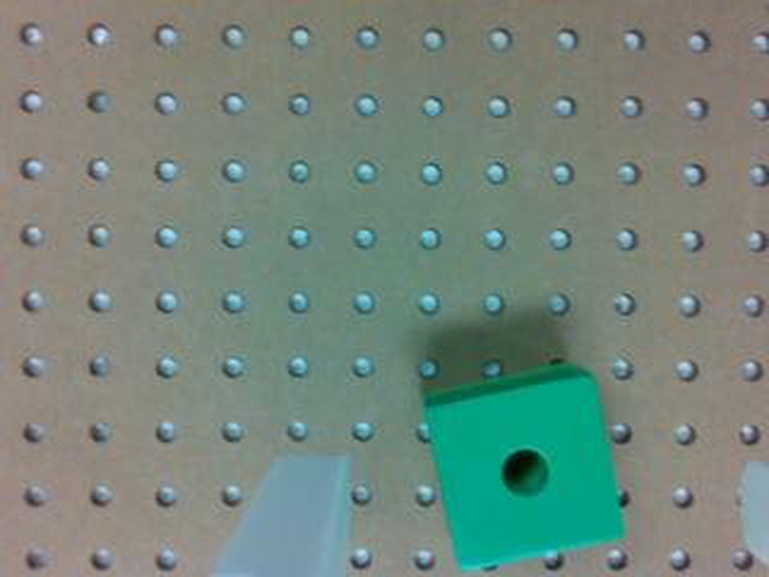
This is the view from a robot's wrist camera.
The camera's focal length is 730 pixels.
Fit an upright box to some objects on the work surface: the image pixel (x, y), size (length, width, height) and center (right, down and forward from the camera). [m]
1. green block with hole: [522, 462], [0.061, 0.059, 0.033], [0.049, 0.063, 0.273] m

